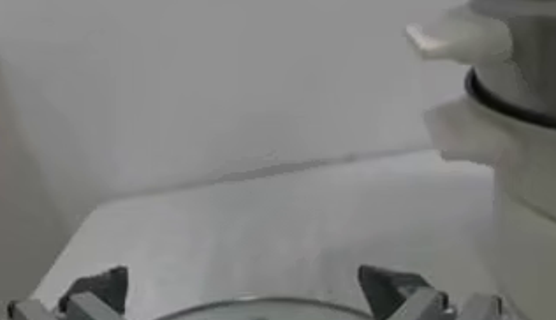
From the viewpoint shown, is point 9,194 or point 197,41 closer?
point 197,41

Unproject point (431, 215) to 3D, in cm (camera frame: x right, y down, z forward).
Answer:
(13.8, 5.0, 55.0)

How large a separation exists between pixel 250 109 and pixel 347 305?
1.048ft

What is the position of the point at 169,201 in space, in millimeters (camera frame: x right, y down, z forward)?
(-132, 50, 696)

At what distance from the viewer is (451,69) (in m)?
0.678

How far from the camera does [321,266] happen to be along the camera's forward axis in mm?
499

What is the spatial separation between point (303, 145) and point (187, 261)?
0.231m

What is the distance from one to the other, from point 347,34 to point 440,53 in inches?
13.85

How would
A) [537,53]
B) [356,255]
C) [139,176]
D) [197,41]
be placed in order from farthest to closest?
[139,176] → [197,41] → [356,255] → [537,53]

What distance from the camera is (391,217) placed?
0.561m

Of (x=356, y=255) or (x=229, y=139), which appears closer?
(x=356, y=255)

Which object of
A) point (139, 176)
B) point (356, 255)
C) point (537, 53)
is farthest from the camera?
point (139, 176)

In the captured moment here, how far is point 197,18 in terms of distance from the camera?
2.175ft

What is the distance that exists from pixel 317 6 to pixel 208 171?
23.8 centimetres

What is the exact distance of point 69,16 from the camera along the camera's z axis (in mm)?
665

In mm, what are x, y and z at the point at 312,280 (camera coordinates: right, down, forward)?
(26, 98, 481)

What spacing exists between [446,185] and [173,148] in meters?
0.320

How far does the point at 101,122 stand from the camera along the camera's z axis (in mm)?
707

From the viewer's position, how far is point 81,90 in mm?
695

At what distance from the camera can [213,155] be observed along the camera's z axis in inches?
28.24

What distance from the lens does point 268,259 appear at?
0.525 m

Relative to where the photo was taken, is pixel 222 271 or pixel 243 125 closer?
pixel 222 271

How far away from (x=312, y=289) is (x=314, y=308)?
3.3 cm
